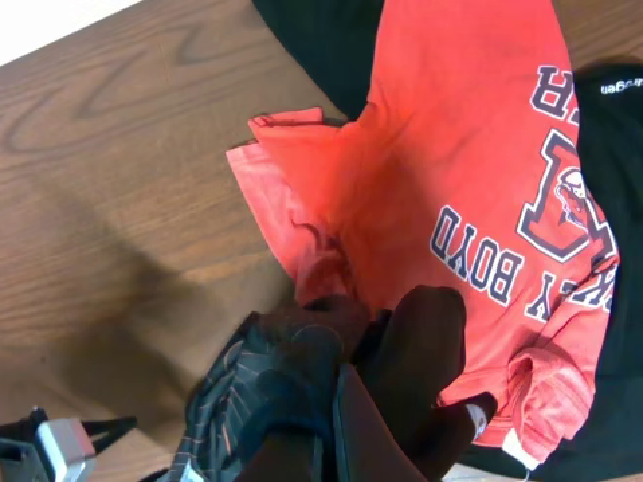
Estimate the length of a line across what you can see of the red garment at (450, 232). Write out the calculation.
Physical span: about 28.4 cm
Opposite edges: (289, 273), (590, 198)
Apparent span = sqrt((590 - 289)^2 + (273 - 198)^2) = 310 px
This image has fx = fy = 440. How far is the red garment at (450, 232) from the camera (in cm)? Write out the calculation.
Distance = focal length * physical span / apparent span = 440 * 28.4 / 310 = 40.3 cm
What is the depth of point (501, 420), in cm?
36.9
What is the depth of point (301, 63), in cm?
46.3
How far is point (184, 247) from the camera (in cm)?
46.5
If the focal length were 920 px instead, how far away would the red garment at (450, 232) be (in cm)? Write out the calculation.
Distance = focal length * physical span / apparent span = 920 * 28.4 / 310 = 84.3 cm
